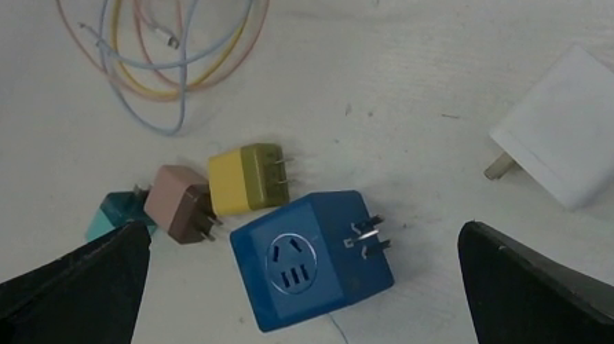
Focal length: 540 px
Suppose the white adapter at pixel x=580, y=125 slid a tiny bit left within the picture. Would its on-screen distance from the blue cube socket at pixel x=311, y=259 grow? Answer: No
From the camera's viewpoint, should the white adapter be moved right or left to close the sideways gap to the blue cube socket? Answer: Left
